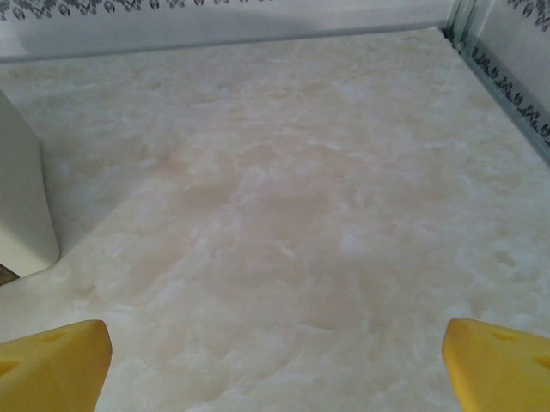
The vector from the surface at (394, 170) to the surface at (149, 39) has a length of 0.398 metres.
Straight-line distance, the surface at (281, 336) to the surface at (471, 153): 0.240 metres.
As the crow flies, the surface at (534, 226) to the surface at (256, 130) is 0.251 metres.
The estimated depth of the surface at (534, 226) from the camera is 0.258 metres.
